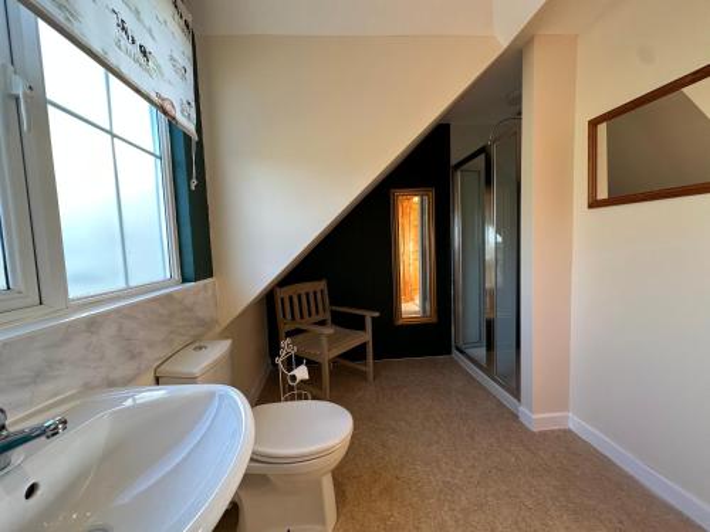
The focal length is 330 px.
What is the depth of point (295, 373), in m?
1.748
